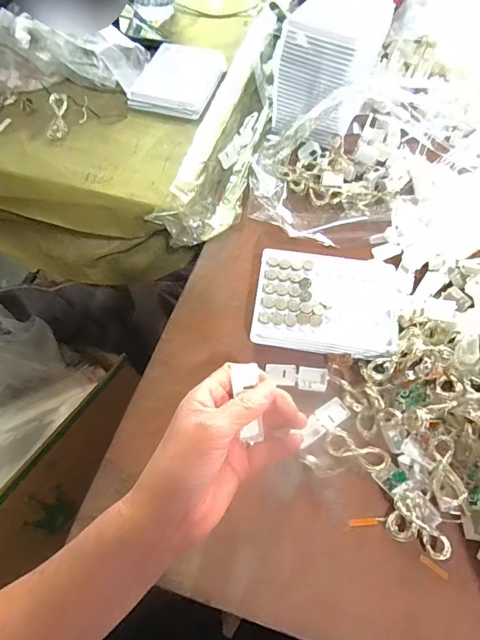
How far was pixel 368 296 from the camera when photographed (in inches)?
16.26

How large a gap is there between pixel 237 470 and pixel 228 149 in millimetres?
407

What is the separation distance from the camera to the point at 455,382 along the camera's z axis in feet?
1.149

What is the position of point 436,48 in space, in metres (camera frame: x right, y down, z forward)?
(0.300, -0.414, 0.655)

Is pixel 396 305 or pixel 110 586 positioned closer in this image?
pixel 110 586

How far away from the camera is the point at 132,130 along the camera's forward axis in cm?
53.2

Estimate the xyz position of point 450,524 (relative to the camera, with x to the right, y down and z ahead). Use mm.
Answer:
(159, 154, 324)

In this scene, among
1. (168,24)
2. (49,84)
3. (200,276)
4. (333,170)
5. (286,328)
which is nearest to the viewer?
(286,328)

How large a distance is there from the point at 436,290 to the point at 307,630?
32.4 centimetres

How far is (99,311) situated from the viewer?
2.932 ft

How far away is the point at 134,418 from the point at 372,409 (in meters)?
0.206

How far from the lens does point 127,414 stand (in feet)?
1.215

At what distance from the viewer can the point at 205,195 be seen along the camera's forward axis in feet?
1.665

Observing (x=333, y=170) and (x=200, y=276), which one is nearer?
(x=200, y=276)

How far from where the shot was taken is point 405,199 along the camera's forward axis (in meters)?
0.493

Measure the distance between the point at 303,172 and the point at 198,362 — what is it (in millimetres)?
282

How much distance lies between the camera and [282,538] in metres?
0.321

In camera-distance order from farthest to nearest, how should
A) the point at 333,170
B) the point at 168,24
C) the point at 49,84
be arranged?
the point at 168,24 > the point at 49,84 > the point at 333,170

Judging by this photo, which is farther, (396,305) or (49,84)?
(49,84)

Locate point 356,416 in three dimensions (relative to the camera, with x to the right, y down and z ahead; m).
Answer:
(0.100, 0.083, 0.368)

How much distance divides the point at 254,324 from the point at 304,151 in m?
0.280

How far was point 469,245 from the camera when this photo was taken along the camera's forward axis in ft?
1.509

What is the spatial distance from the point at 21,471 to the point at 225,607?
37.9cm
